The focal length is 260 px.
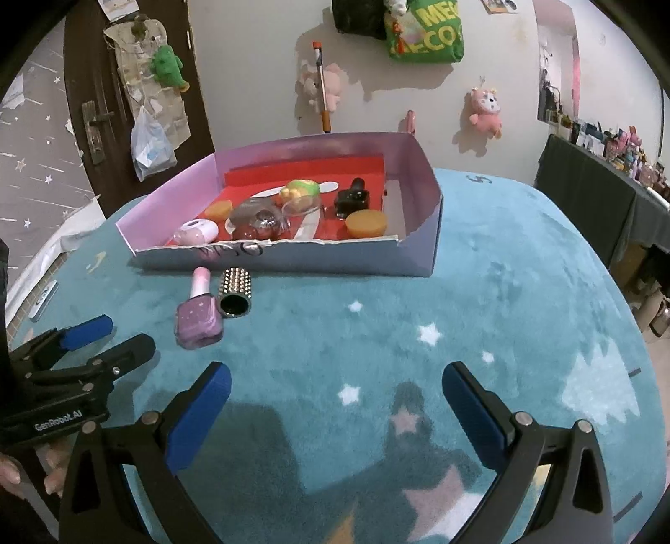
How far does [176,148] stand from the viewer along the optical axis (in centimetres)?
89.7

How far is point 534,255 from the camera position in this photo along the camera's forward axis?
7.73 inches

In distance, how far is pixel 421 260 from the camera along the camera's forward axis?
0.177m

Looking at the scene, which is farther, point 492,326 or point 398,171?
point 398,171

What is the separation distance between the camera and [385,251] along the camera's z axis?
0.170m

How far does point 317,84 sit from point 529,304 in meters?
1.157

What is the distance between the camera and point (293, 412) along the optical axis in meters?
0.128

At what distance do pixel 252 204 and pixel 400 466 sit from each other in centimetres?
28.3

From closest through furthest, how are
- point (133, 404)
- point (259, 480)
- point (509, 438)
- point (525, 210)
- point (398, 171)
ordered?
point (509, 438) → point (259, 480) → point (133, 404) → point (525, 210) → point (398, 171)

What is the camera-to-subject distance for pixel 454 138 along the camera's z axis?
99.3 cm

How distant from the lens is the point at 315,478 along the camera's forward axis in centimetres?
10.1

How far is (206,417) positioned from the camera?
81mm

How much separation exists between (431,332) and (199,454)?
0.527 ft

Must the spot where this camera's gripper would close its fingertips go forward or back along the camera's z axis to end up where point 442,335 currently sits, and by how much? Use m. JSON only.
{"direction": "forward", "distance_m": 0.023}

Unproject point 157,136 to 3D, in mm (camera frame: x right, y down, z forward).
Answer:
(-685, -593, 673)

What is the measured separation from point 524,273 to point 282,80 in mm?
1301

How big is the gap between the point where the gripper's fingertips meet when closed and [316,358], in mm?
26

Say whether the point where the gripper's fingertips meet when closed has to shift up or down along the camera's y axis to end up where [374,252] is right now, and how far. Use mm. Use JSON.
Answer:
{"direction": "up", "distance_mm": 63}

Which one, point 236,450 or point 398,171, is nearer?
point 236,450

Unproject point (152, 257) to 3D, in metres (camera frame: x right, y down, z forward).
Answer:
(-0.186, -0.033, 0.211)

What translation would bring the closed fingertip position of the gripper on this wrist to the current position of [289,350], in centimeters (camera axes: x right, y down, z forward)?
(-3.0, 0.1, 2.8)

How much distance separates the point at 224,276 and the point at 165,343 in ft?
0.245

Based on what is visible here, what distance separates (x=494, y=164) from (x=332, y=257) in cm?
133.7

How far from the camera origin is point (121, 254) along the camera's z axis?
0.952ft

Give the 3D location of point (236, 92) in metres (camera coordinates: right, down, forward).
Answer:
(-0.508, -1.018, 0.956)

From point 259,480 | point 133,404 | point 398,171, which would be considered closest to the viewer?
point 259,480
